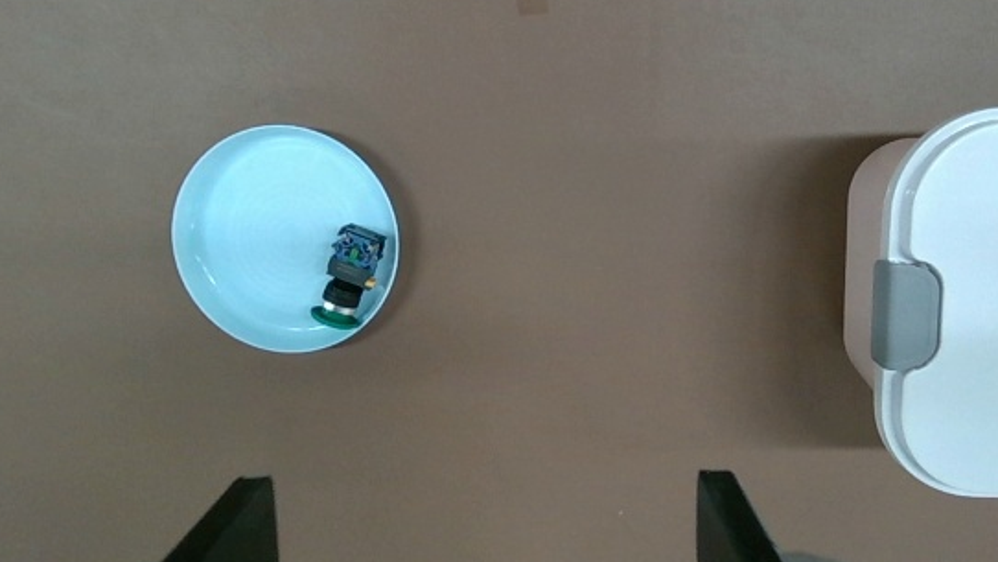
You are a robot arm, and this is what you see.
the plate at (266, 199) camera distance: 58.1cm
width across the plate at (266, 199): 18.5cm
